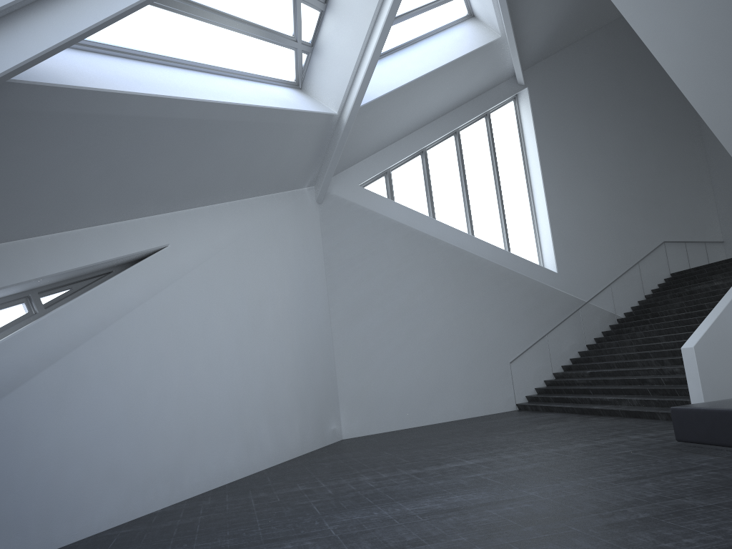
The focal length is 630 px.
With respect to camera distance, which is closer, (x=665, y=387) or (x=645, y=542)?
(x=645, y=542)

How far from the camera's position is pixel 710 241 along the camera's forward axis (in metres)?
22.7

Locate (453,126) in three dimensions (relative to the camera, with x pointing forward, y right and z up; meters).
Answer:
(17.86, 2.47, 4.16)

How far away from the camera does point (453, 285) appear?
55.1 feet

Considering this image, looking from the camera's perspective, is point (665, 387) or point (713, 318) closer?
point (713, 318)

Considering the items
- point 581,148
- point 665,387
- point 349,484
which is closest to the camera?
point 349,484

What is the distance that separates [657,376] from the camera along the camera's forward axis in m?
13.5

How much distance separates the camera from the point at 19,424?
641cm

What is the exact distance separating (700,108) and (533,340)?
7.50m

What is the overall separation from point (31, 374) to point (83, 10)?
12.1ft

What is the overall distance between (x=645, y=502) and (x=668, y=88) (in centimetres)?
2134

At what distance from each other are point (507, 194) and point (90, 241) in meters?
13.7

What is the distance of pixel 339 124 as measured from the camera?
13.9 meters

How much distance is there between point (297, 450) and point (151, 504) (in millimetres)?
4384

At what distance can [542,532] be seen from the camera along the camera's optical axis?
17.0 feet

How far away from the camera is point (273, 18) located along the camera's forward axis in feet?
36.6

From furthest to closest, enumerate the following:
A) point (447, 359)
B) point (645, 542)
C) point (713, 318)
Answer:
point (447, 359), point (713, 318), point (645, 542)

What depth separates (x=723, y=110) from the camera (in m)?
12.5

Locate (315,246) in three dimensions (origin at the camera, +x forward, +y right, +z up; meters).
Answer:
(14.74, -1.17, 0.66)

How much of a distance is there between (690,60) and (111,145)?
33.8 feet

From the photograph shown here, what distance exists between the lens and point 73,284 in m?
8.36

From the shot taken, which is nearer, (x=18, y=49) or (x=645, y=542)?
(x=645, y=542)

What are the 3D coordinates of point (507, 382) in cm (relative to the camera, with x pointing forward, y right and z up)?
(1707, 382, -292)
